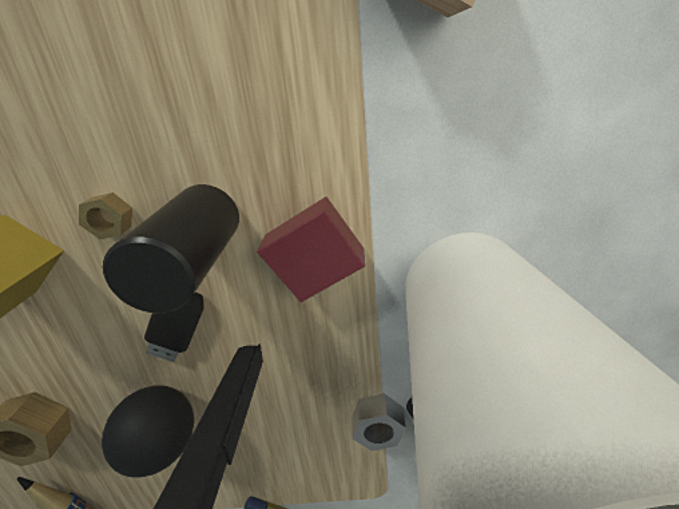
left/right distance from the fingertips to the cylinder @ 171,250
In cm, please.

5.4 left

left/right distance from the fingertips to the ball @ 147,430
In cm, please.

9.5 left

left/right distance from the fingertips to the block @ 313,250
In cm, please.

1.7 left

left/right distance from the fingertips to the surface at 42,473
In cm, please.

19.4 left

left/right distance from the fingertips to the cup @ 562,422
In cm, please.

3.8 right

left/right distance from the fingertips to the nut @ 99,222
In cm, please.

10.8 left

